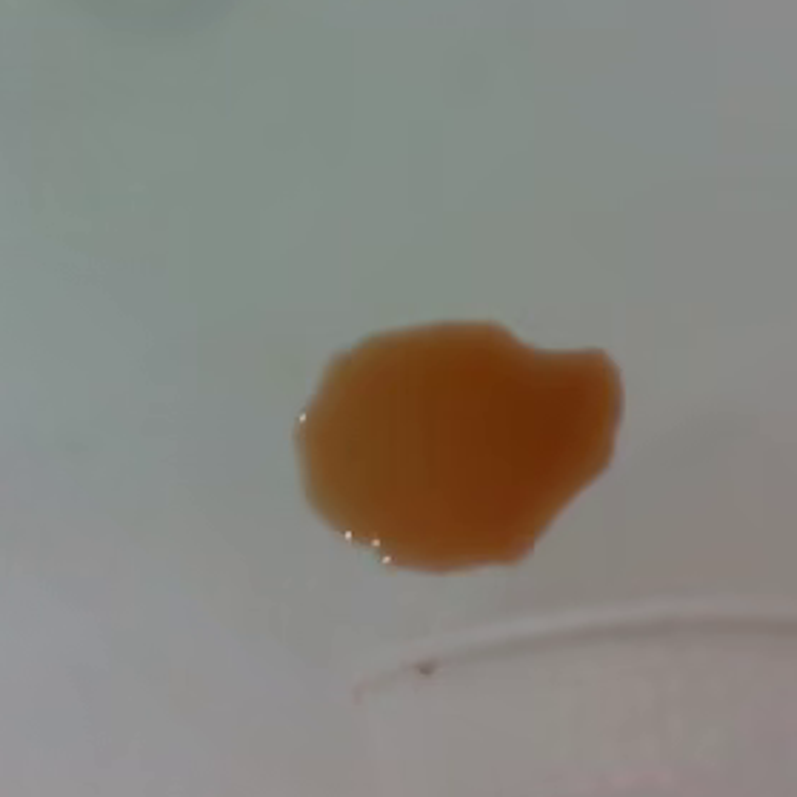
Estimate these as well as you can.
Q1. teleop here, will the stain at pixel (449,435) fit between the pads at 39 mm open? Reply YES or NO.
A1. NO

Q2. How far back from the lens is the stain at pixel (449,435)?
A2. I'd estimate 0.292 m.

